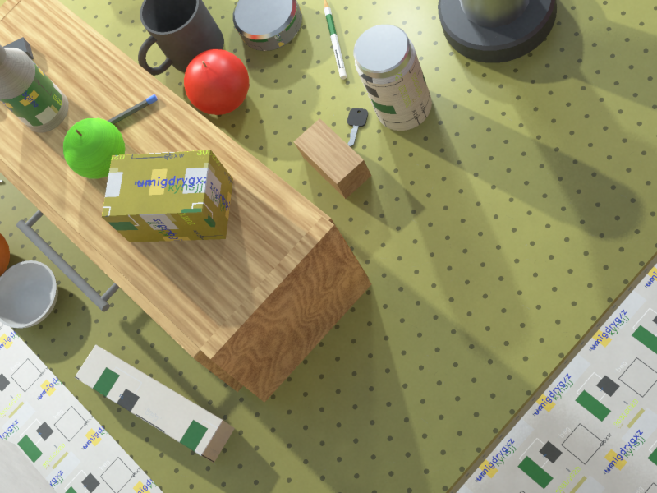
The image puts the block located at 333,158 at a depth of 1.22 m.
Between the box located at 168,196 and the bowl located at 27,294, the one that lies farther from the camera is the bowl.
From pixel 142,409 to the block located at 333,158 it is 0.36 m.
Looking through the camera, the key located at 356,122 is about 1.27 m away.
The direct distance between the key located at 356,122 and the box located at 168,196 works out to 0.33 m.
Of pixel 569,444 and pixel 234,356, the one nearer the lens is pixel 234,356.
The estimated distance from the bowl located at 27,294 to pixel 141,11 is 0.38 m.
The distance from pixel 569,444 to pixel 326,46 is 0.94 m.
